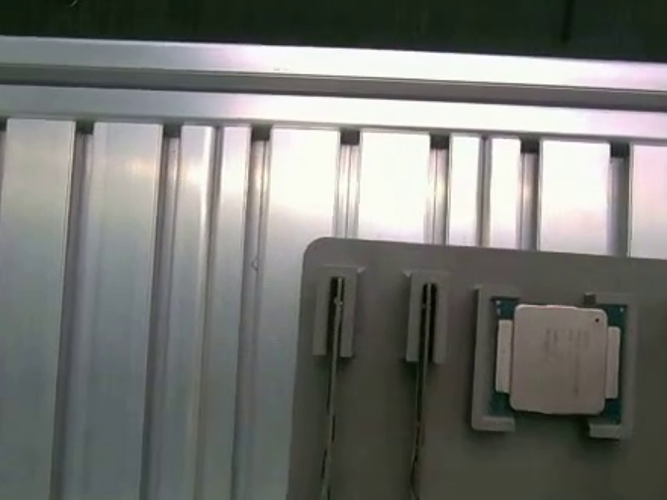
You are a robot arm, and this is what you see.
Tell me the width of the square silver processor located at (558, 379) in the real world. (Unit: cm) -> 3.7 centimeters
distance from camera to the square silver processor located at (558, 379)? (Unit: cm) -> 23.5 centimeters
